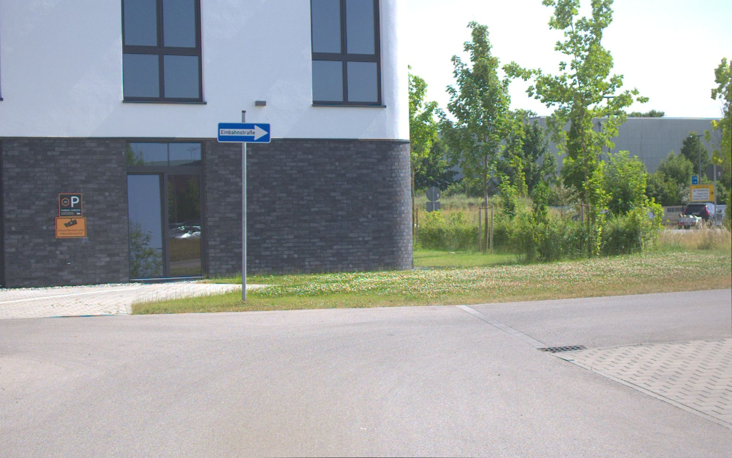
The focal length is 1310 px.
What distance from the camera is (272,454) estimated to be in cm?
822

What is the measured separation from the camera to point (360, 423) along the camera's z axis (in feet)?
31.2

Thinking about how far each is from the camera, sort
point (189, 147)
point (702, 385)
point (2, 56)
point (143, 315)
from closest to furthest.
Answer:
point (702, 385) < point (143, 315) < point (2, 56) < point (189, 147)

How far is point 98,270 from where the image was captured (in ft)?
84.6

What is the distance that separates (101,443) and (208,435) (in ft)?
2.43

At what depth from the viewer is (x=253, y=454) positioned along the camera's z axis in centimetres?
826

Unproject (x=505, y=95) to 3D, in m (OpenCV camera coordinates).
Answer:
(4.07, -3.65, 37.43)

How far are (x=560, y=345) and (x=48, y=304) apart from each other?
938 cm

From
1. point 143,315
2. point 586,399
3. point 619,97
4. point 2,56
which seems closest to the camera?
point 586,399

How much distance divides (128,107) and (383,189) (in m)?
5.86

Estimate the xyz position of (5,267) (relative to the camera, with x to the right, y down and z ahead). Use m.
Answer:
(-6.97, 0.84, 25.43)

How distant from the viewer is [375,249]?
1115 inches

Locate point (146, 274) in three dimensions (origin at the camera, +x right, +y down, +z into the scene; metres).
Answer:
(-4.41, 1.02, 26.55)

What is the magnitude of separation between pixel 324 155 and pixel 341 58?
2.14 meters

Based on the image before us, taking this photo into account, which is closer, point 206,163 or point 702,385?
point 702,385

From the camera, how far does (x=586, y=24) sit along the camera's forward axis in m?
31.5

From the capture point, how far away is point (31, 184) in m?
25.2

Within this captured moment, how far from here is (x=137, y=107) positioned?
26121mm

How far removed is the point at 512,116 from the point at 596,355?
25.1 metres

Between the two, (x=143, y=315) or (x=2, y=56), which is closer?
(x=143, y=315)

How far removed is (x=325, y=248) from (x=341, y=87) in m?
3.54

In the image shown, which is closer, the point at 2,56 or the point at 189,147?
the point at 2,56

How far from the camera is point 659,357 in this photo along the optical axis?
1356 centimetres
